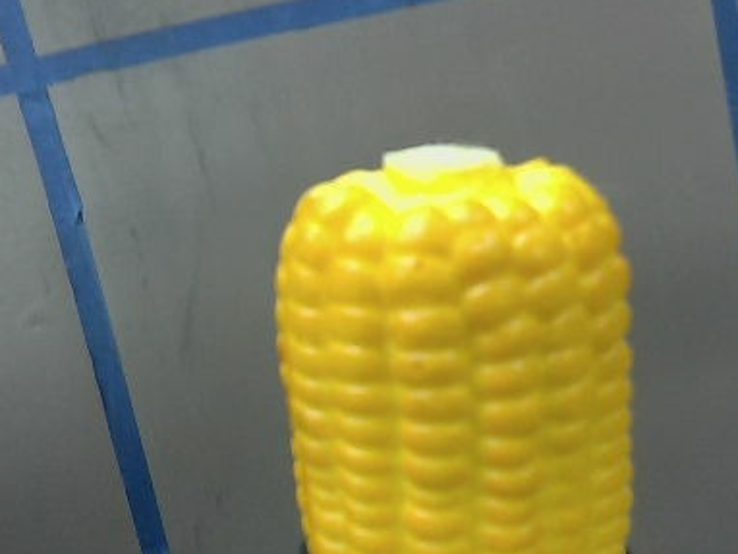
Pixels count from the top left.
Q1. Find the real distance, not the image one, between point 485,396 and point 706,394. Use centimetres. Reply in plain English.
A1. Just about 24.0 cm.

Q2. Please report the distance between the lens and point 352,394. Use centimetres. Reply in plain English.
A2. 11.8 cm, roughly.

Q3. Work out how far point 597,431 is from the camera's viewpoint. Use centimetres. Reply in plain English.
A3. 12.2 cm.

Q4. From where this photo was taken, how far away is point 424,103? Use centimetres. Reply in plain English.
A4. 31.1 cm from the camera.

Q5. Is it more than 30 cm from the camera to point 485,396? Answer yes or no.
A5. no

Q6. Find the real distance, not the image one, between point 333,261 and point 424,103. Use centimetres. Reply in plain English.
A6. About 20.6 cm.

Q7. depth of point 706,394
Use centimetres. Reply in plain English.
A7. It's roughly 32.7 cm from the lens.

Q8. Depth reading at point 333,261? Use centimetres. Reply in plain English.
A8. I'd say 11.4 cm.

